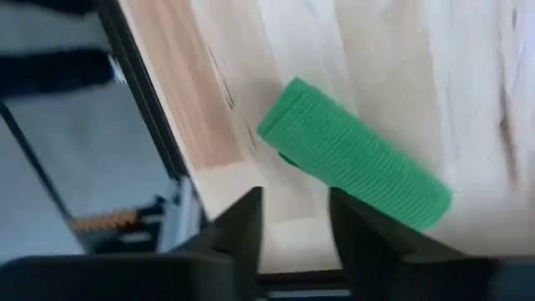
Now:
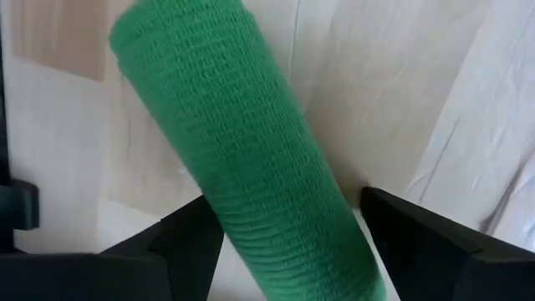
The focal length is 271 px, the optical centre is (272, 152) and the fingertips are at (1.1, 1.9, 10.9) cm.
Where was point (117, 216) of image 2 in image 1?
[291, 230]
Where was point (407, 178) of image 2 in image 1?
[437, 125]
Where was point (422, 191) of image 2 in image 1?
[451, 128]
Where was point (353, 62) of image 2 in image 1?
[369, 83]
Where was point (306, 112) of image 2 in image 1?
[359, 117]
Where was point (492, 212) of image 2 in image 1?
[503, 115]
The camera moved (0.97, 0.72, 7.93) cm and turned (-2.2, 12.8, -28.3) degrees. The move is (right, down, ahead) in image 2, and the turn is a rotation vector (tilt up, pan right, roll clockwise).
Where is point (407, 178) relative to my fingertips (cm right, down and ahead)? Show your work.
In image 1: (437, 125)
Lens distortion: small
Without the rotation = (437, 125) rotated by (2.2, -12.8, 28.3) degrees = (361, 178)
Parallax in x = 361 - 407 = -46 px
Pixels from centre = 361 - 272 = 89 px
Depth = (focal length * move right - pixels from centre * move ahead) / parallax = (271 * 0.97 - 89 * 7.93) / (-46) = (262.87 - 705.77) / (-46) = -442.9 / (-46) = 9.6 cm
Right of the camera = (x - centre x) * depth / focal length = (407 - 272) * 9.6 / 271 = 4.8 cm
Down from the camera = (y - centre y) * depth / focal length = (178 - 152) * 9.6 / 271 = 0.9 cm
Offset = (right, down, depth) - fingertips = (4.8, 0.9, 9.6) - (1.1, 1.9, 10.9) = (3.7, -1.0, -1.3) cm
Between the fingers? maybe
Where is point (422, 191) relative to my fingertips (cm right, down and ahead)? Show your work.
In image 1: (451, 128)
Lens distortion: small
Without the rotation = (451, 128) rotated by (2.2, -12.8, 28.3) degrees = (370, 186)
Parallax in x = 370 - 422 = -52 px
Pixels from centre = 370 - 272 = 98 px
Depth = (focal length * move right - pixels from centre * move ahead) / parallax = (271 * 0.97 - 98 * 7.93) / (-52) = (262.87 - 777.14) / (-52) = -514.27 / (-52) = 9.9 cm
Right of the camera = (x - centre x) * depth / focal length = (422 - 272) * 9.9 / 271 = 5.5 cm
Down from the camera = (y - centre y) * depth / focal length = (191 - 152) * 9.9 / 271 = 1.4 cm
Offset = (right, down, depth) - fingertips = (5.5, 1.4, 9.9) - (1.1, 1.9, 10.9) = (4.4, -0.5, -1.0) cm
Between the fingers? maybe
